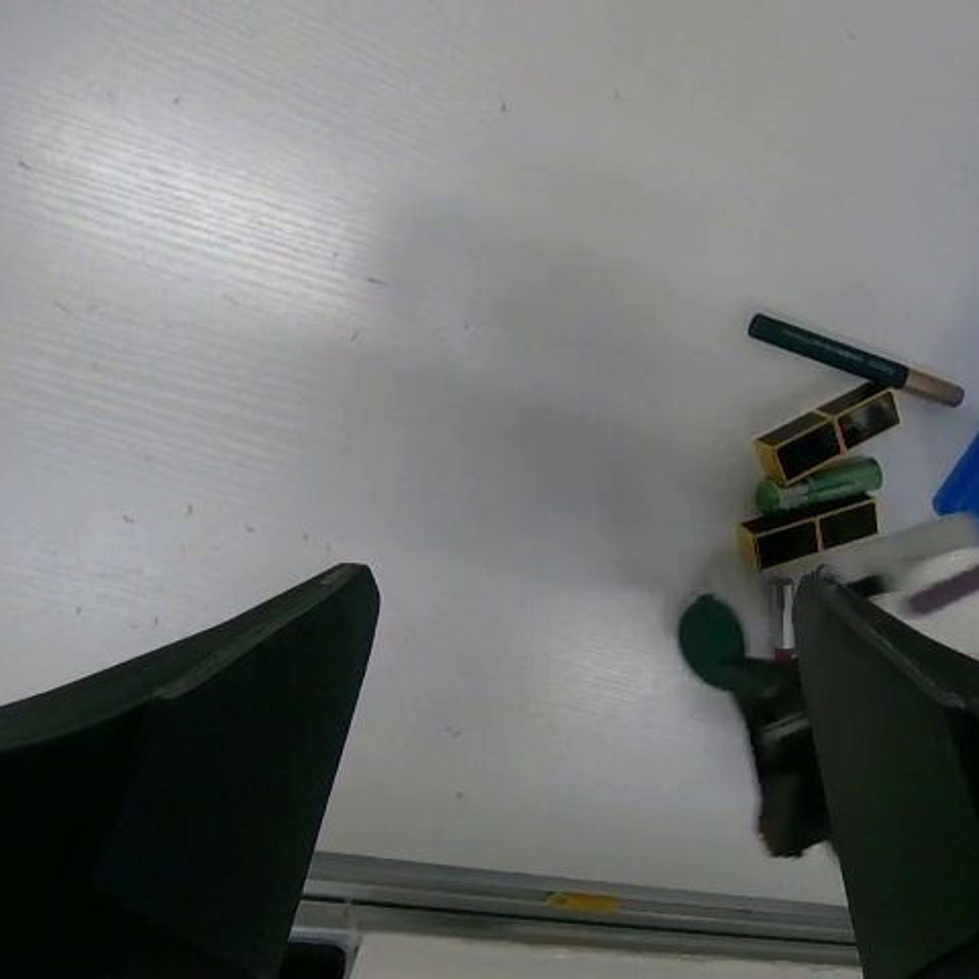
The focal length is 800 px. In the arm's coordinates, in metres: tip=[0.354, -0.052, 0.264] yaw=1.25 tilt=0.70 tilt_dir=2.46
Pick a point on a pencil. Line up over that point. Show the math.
Pencil: pixel (771, 331)
Spot straight below the gripper: (455, 413)
Gap right in the image ~ 0.158 m
Gap up in the image ~ 0.038 m
Image right, in the arm's axes = (cos(yaw), sin(yaw)) = (cos(1.25), sin(1.25)) = (0.315, 0.949)
Image up, in the arm's axes = (-sin(yaw), cos(yaw)) = (-0.949, 0.315)
Move = gap right * image right + gap up * image up = 0.158 * (0.315, 0.949) + 0.038 * (-0.949, 0.315) = (0.014, 0.162) m
Target = tip + move = (0.354, -0.052) + (0.014, 0.162) = (0.368, 0.110) m
Length of the move = sqrt(0.014**2 + 0.162**2) = 0.163 m
Already lined up (within 0.02 m)? 0.163 >= 0.02, so no
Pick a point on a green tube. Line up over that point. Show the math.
Green tube: pixel (853, 478)
Spot straight below the gripper: (455, 413)
Gap right in the image ~ 0.206 m
Gap up in the image ~ -0.040 m
Image right, in the arm's axes = (cos(yaw), sin(yaw)) = (cos(1.25), sin(1.25)) = (0.315, 0.949)
Image up, in the arm's axes = (-sin(yaw), cos(yaw)) = (-0.949, 0.315)
Move = gap right * image right + gap up * image up = 0.206 * (0.315, 0.949) + (-0.040) * (-0.949, 0.315) = (0.103, 0.183) m
Target = tip + move = (0.354, -0.052) + (0.103, 0.183) = (0.457, 0.131) m
Length of the move = sqrt(0.103**2 + 0.183**2) = 0.210 m
Already lined up (within 0.02 m)? 0.210 >= 0.02, so no
